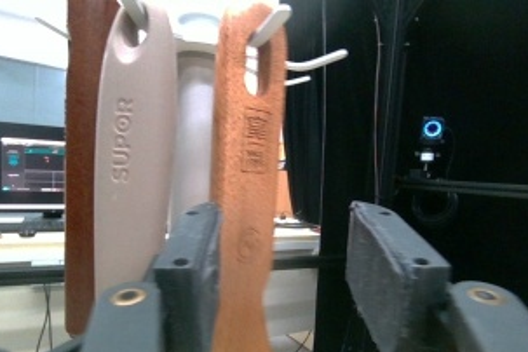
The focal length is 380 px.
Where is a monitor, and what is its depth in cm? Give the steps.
Pixel: (14, 152)
Opposite edges: (11, 212), (15, 124)
Size in pixels = √((15 − 11)² + (212 − 124)²) = 88 px
Real size ≈ 33.7 cm
Distance from the camera = focal length × real size ÷ size in pixels = 380 × 33.7 ÷ 88 = 145.5 cm
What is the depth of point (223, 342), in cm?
11.9
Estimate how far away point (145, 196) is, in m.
0.109
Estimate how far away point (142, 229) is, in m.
0.110
